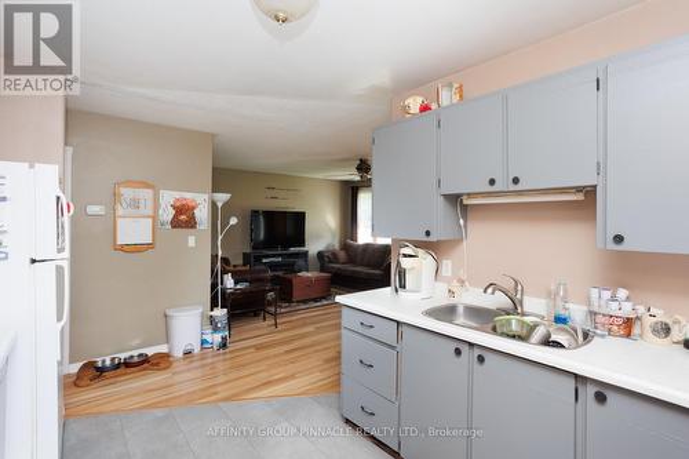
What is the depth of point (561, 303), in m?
1.826
